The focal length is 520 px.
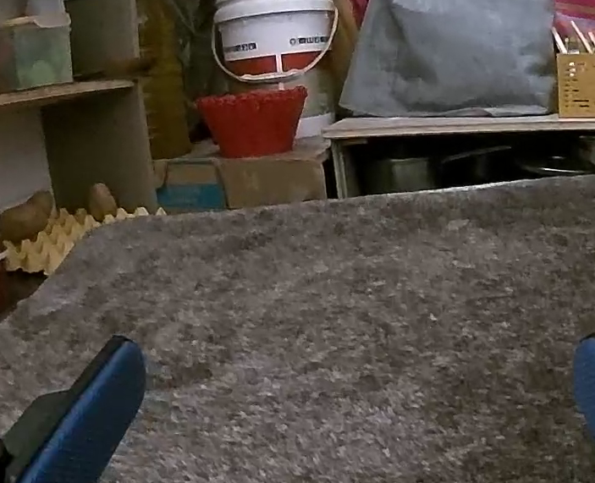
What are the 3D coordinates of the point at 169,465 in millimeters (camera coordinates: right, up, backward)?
(-68, -116, -248)

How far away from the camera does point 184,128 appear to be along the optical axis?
1.203 meters

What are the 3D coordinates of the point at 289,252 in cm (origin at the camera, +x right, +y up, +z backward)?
(-0.9, -1.1, -52.9)

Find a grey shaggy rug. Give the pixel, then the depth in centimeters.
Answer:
[399,333], 34.9 centimeters

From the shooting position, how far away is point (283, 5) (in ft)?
3.624

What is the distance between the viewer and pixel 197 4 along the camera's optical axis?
1.234 m

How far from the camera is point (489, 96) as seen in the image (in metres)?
0.999

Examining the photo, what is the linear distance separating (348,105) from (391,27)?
21.8 centimetres

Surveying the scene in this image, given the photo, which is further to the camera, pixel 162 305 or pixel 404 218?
pixel 404 218

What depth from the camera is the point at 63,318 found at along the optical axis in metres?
0.419

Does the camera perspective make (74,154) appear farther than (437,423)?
Yes

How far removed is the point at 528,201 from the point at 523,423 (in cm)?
40.7

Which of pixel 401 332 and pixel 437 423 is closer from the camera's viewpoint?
pixel 437 423

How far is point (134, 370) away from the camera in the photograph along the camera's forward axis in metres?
0.110

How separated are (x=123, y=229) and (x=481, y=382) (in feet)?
1.620

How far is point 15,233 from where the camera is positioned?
84.7 cm

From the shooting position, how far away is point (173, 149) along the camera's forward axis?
113.3 centimetres

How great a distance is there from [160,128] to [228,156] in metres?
0.174
